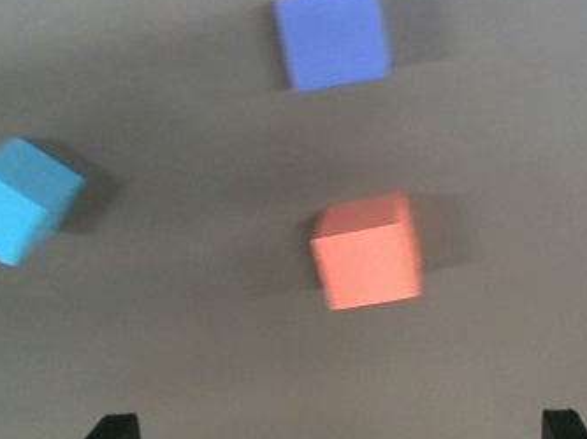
**Which side of the blue block at (11, 202) is its far side from the gripper, left or right, as the camera sees it?**
left

**Is the blue block at (11, 202) inside a full-height crop that spans from the image's right edge to the gripper?**
no

**If y grows downward from the top of the photo, does the orange block at (368, 251) have a bigger y than the purple block at (333, 35)?**
yes

